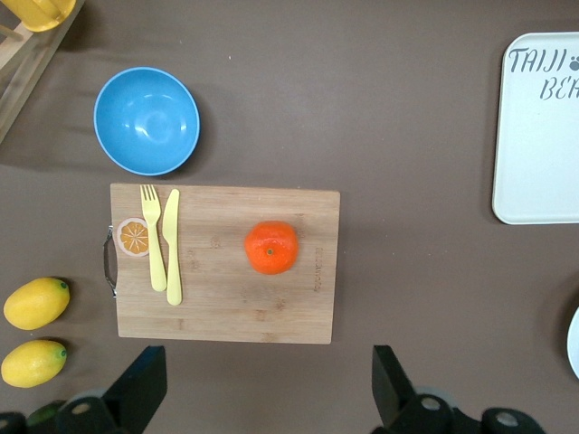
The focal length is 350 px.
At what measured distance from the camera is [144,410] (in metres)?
0.13

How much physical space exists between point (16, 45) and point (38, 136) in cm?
11.8

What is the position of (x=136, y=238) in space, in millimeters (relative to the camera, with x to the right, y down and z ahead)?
(-226, 25, 506)

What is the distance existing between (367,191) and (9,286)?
0.56 meters

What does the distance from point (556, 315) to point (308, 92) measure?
522 mm

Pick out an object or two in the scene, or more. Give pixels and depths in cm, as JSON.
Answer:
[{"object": "orange", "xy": [270, 247], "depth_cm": 45.4}]

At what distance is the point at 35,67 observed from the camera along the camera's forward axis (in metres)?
0.47

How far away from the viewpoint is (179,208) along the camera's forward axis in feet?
1.65

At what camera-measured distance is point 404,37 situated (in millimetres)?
483

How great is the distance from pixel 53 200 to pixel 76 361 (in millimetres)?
258

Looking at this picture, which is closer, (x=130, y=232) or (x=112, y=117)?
(x=112, y=117)

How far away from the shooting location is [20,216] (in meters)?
0.52

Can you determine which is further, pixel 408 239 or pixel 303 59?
pixel 408 239

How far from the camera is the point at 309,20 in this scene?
47.7cm

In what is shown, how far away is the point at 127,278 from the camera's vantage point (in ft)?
1.70

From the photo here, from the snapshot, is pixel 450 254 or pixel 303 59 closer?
pixel 303 59

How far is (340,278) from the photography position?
0.54 metres

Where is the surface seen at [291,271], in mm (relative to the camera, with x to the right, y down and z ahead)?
(-1, 75, 522)
